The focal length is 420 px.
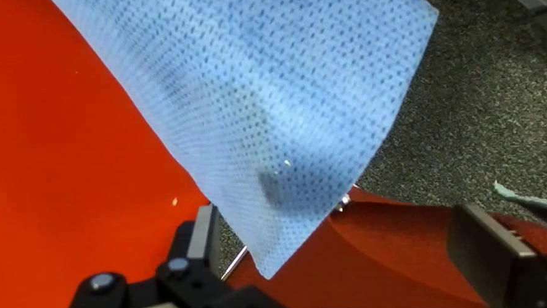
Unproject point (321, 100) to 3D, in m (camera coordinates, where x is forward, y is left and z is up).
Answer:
(0.148, -0.016, 0.018)

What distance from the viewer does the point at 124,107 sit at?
0.47 m

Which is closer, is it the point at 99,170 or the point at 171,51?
the point at 171,51

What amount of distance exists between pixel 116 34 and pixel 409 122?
82.2cm

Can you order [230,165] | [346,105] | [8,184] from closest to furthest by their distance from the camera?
[346,105]
[230,165]
[8,184]

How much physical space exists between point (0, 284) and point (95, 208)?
0.498ft

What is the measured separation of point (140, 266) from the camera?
18.82 inches

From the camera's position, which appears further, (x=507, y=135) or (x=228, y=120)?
(x=507, y=135)

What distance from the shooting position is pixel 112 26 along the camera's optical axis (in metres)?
0.17

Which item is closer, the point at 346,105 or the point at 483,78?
the point at 346,105

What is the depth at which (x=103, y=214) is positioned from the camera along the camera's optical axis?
1.553ft

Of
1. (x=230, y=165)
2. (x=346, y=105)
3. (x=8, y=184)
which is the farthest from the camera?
(x=8, y=184)

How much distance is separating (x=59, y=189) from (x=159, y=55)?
376mm

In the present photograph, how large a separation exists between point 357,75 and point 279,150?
3.8 cm

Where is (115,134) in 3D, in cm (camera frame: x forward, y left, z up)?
(47.2, 18.0, 2.3)

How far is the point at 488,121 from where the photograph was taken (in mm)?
919

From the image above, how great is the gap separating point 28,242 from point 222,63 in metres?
0.44

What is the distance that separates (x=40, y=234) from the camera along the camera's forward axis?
0.47 meters

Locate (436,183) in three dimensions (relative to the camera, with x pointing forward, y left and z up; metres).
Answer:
(0.935, -0.350, -0.065)

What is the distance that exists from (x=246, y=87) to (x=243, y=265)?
1.258 ft

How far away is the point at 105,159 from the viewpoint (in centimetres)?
47.1

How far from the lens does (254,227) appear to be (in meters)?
0.21

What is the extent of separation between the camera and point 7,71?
0.46 meters
